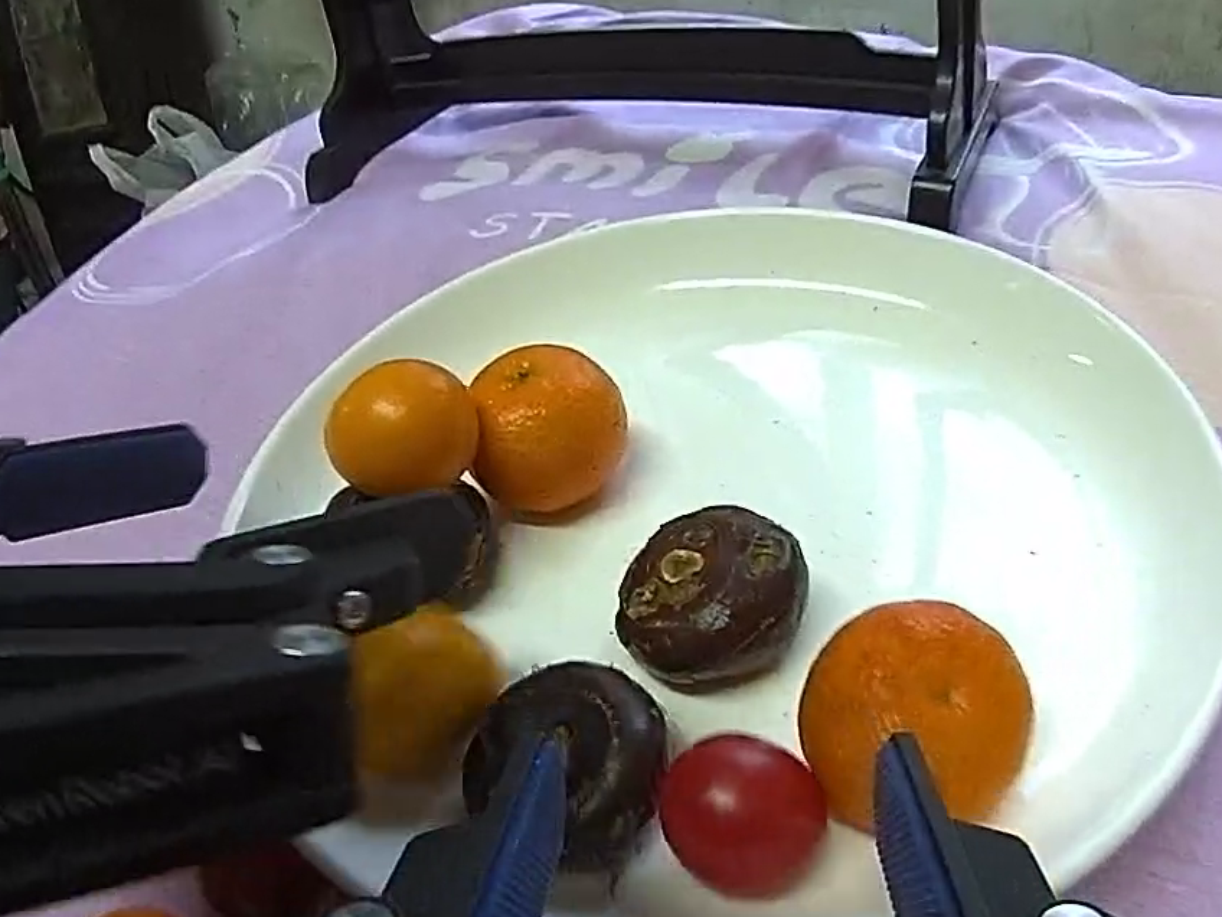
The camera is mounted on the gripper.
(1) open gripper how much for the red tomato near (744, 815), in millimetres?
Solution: 30 mm
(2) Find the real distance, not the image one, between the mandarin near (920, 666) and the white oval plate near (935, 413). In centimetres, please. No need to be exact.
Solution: 12 cm
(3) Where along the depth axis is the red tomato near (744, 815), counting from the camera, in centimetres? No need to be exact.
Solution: 15 cm
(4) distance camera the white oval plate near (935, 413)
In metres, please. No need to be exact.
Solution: 0.25 m
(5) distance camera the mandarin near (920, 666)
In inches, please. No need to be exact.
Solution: 6 in
